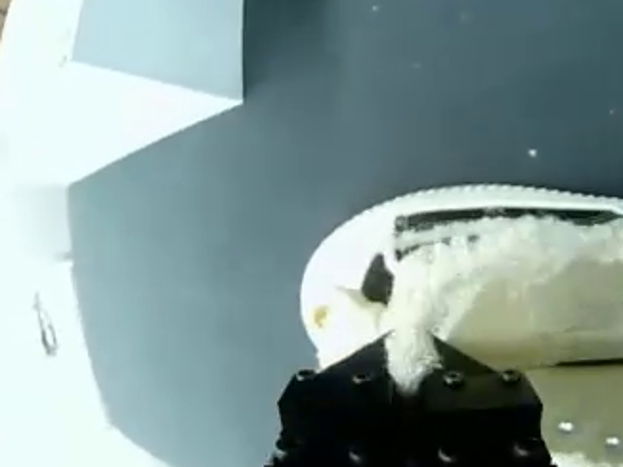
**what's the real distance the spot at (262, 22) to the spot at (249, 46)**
0.8 in

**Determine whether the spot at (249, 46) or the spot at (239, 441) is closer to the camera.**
The spot at (249, 46)

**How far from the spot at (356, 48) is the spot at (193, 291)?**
9.3 in

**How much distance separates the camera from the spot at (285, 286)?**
10.9 in

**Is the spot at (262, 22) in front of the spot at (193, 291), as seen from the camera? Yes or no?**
Yes

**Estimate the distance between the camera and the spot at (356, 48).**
9.2 in

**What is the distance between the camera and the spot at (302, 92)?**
10.2 in

